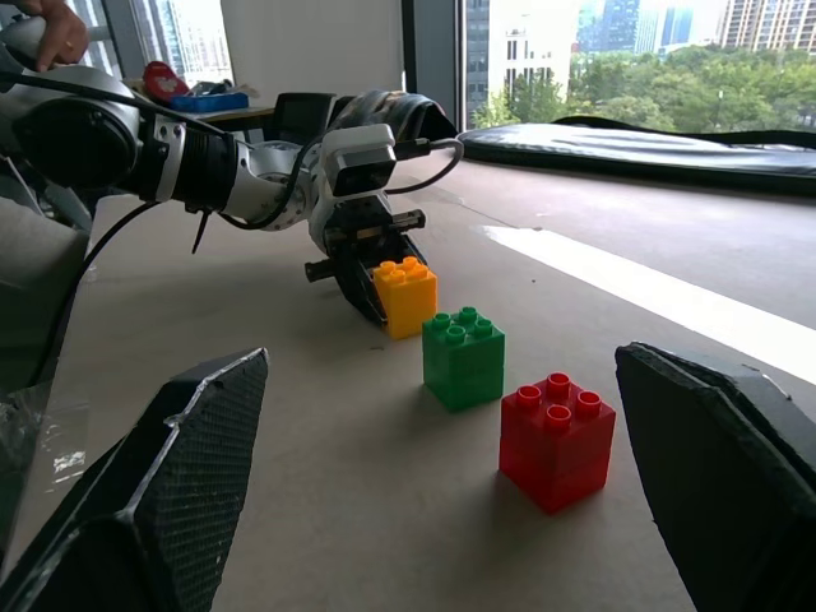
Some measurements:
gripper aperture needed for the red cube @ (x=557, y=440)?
~4.2 centimetres
